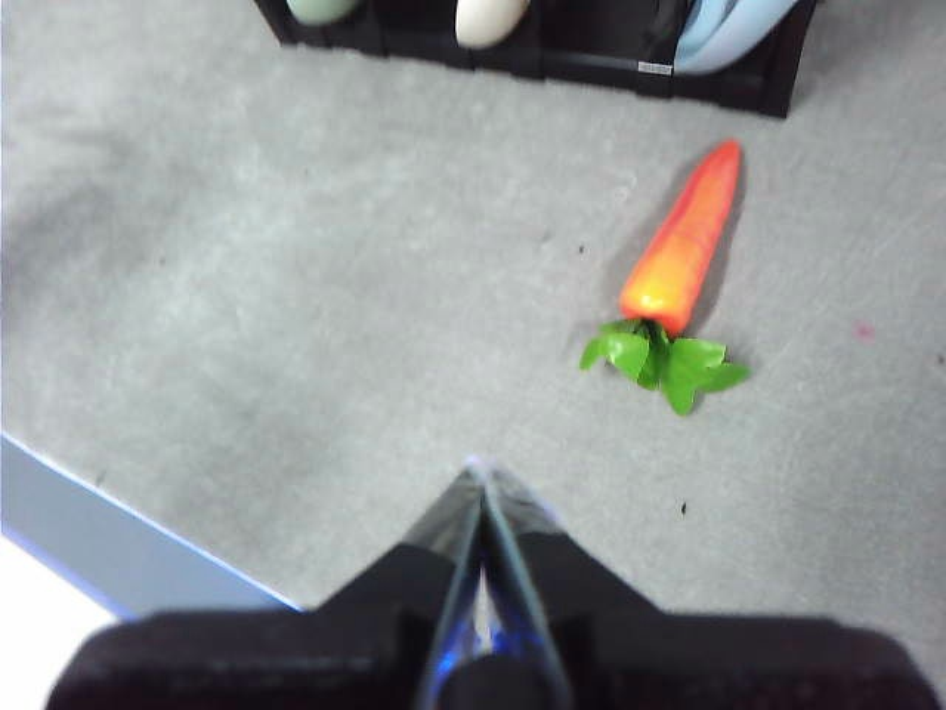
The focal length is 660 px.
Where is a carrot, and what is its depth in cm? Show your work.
Pixel: (665, 281)
Edge pixels: (662, 223), (716, 243)
Span in the image = sqrt((716 - 662)^2 + (243 - 223)^2) = 58 px
True span ≈ 3.1 cm
Distance = focal length * true span / span in the image = 660 * 3.1 / 58 = 35.3 cm
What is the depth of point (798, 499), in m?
0.323
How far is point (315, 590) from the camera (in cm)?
35.7
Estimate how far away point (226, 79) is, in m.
0.551
